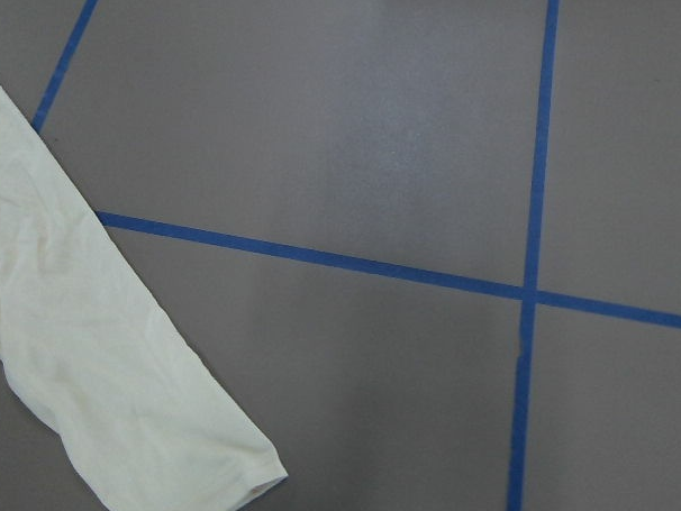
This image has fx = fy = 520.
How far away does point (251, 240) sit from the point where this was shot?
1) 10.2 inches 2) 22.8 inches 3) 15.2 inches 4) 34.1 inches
3
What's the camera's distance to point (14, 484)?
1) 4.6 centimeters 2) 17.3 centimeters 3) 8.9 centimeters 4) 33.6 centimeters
4
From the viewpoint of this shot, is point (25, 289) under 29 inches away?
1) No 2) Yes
2
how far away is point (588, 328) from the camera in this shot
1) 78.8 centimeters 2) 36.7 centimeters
2
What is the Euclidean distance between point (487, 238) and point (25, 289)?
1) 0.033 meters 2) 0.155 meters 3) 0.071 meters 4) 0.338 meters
4
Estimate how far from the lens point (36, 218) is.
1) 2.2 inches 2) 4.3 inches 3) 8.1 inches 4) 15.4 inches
4
